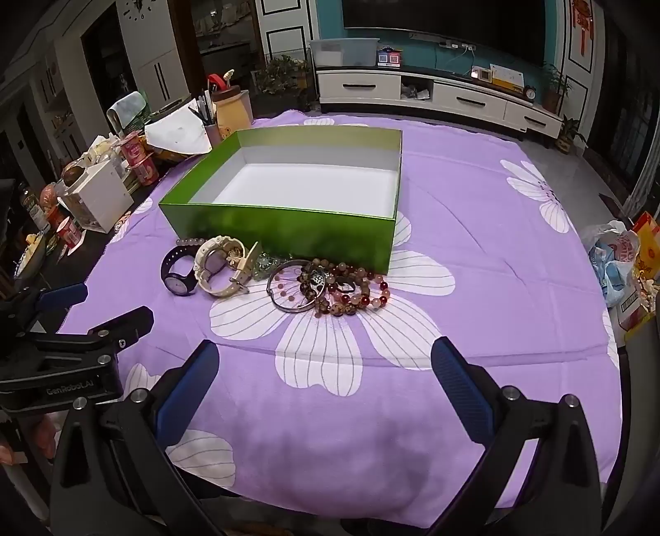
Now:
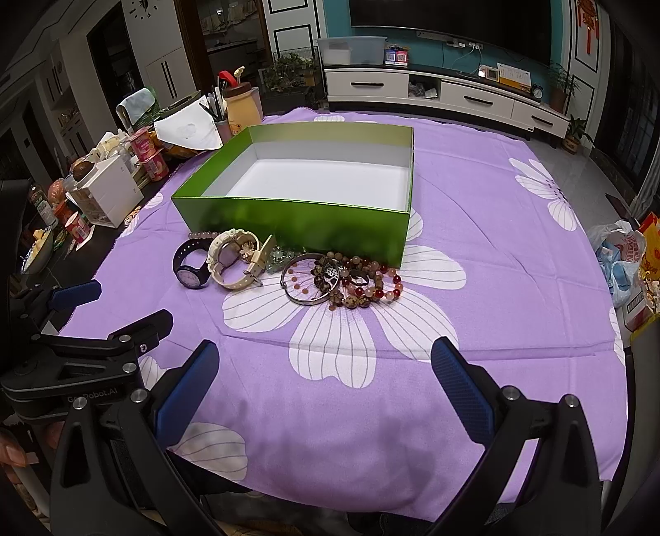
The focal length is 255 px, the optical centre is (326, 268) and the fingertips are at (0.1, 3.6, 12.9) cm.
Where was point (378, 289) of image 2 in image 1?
[365, 296]
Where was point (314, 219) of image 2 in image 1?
[300, 226]
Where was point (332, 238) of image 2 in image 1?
[319, 245]
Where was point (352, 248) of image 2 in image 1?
[338, 254]
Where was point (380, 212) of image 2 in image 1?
[366, 218]
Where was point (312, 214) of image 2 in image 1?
[298, 221]
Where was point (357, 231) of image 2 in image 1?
[344, 238]
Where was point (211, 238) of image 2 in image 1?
[198, 245]
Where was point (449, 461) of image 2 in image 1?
[445, 463]
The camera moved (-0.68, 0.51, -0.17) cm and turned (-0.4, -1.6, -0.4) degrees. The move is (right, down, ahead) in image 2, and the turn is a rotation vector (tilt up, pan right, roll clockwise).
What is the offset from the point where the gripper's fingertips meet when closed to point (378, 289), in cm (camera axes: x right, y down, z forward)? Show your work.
Same point in image 1: (365, 296)
Lens distortion: small
Without the rotation = (365, 296) rotated by (0.4, 1.6, 0.4) degrees = (372, 295)
Shift in x = 372 - 378 = -6 px, too small to triangulate
Depth: about 23.6 cm
Right of the camera: about 5.0 cm
Down from the camera: about 2.0 cm
Offset = (right, down, depth) - fingertips = (5.0, 2.0, 23.6) - (0.1, 3.6, 12.9) = (4.9, -1.6, 10.7) cm
Between the fingers? no
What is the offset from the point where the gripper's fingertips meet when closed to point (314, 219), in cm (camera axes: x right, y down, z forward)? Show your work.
Same point in image 1: (300, 226)
Lens distortion: small
Without the rotation = (300, 226) rotated by (0.4, 1.6, 0.4) degrees = (307, 224)
Shift in x = 307 - 314 = -7 px, too small to triangulate
Depth: about 23.1 cm
Right of the camera = (x - centre x) * depth / focal length = (314 - 326) * 23.1 / 255 = -1.1 cm
Down from the camera = (y - centre y) * depth / focal length = (219 - 268) * 23.1 / 255 = -4.4 cm
Offset = (right, down, depth) - fingertips = (-1.1, -4.4, 23.1) - (0.1, 3.6, 12.9) = (-1.2, -8.0, 10.2) cm
Between the fingers? no
